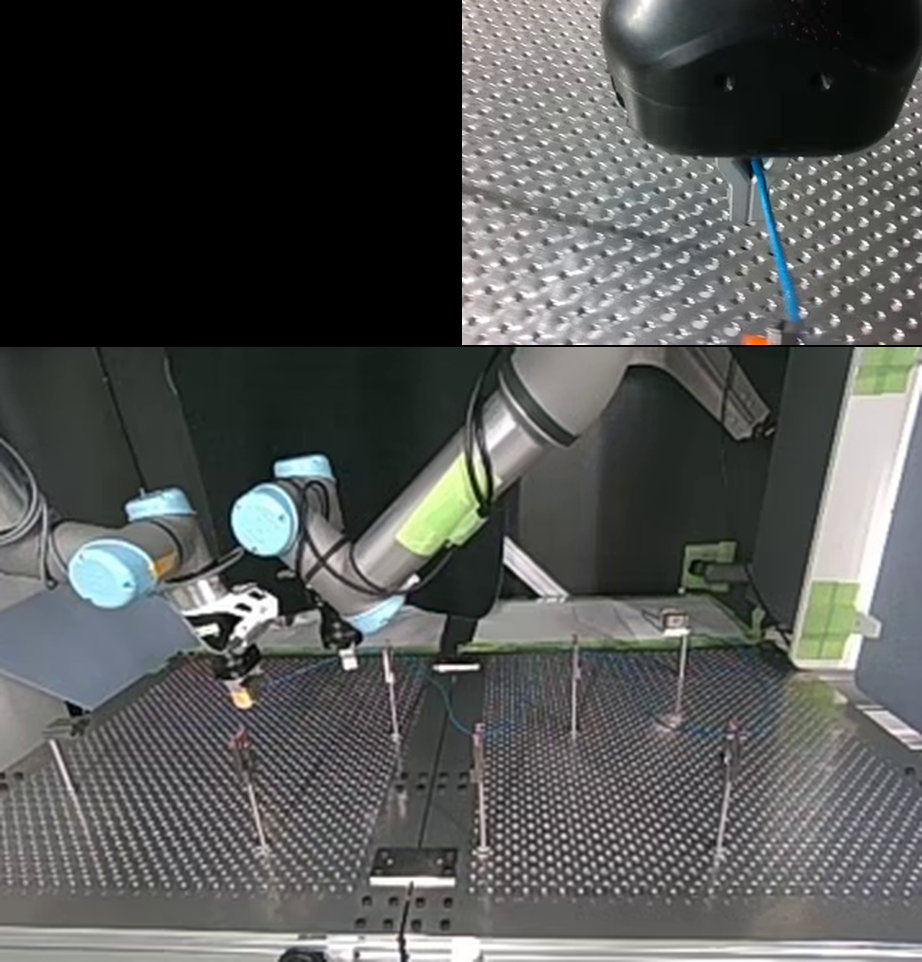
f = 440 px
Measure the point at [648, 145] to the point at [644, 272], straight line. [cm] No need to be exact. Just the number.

11

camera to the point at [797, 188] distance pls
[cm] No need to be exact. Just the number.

33

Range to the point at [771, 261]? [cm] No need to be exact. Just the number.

29

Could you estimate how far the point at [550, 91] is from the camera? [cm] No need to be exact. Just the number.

40

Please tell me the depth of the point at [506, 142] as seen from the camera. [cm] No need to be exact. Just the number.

35

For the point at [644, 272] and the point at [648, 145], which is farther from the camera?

point at [648, 145]

